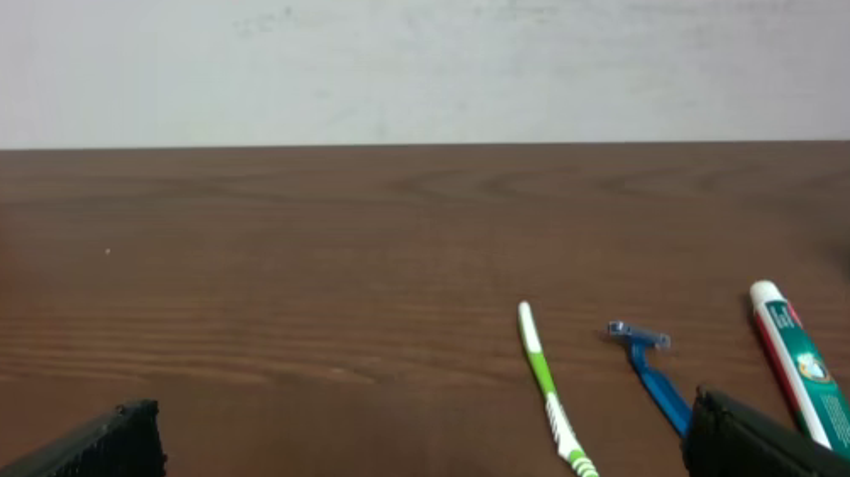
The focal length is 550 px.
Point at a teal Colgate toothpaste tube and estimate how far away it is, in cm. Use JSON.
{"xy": [832, 425], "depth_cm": 26.9}
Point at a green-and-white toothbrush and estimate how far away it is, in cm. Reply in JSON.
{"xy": [568, 447], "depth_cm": 27.1}
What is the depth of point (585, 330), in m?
0.354
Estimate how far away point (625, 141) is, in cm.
61.0
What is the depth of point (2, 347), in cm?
35.6
